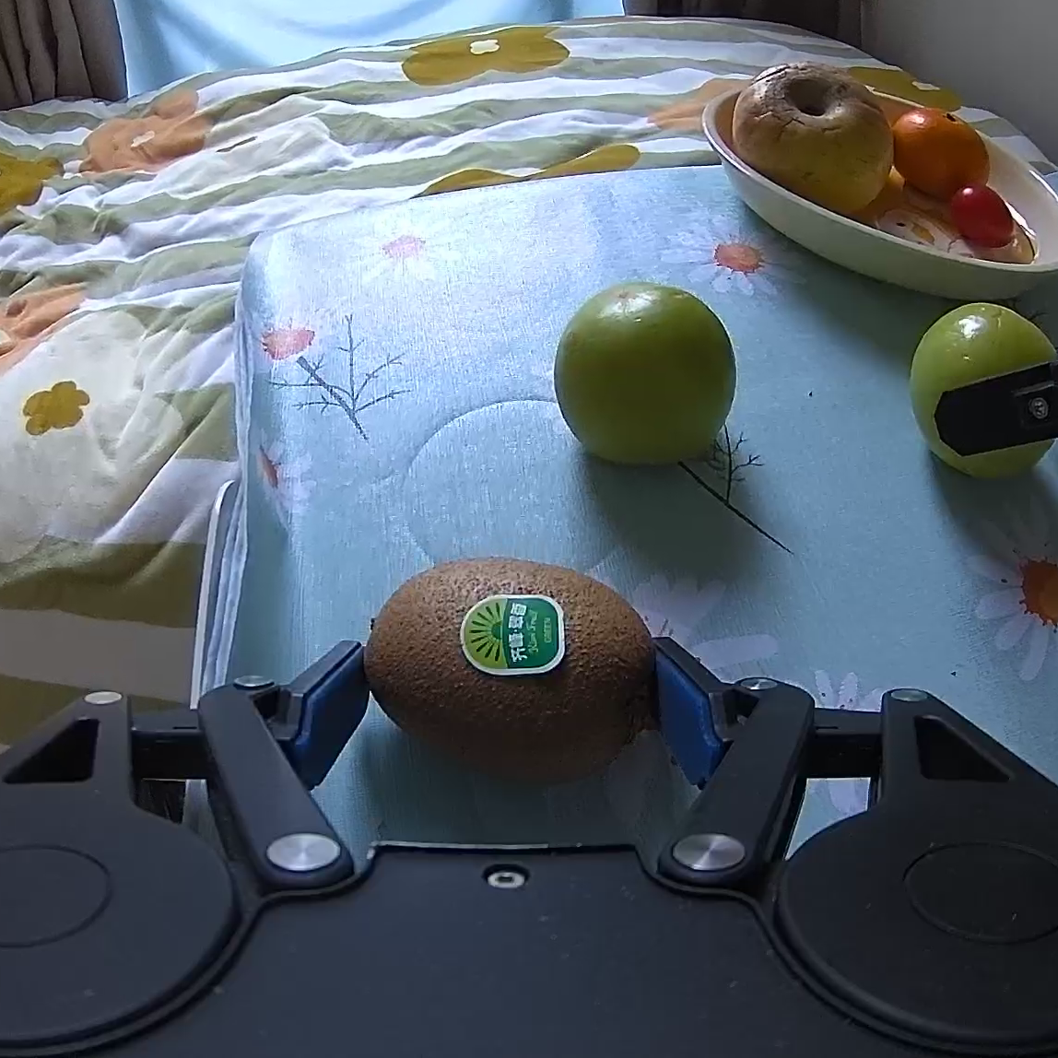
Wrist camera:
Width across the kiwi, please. 5.9 centimetres
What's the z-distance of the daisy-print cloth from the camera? 19.0 centimetres
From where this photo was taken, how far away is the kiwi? 12.5 centimetres
